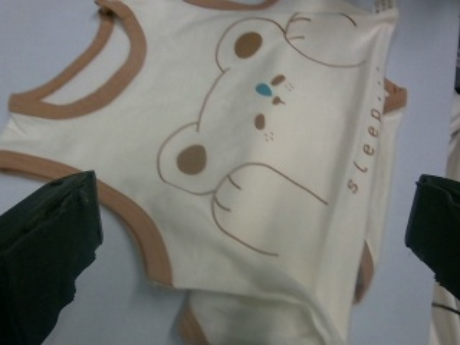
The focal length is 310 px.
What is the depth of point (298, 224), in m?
0.186
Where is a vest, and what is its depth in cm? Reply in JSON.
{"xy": [243, 144], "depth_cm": 20.6}
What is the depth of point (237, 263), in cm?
16.9
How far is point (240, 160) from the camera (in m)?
0.200
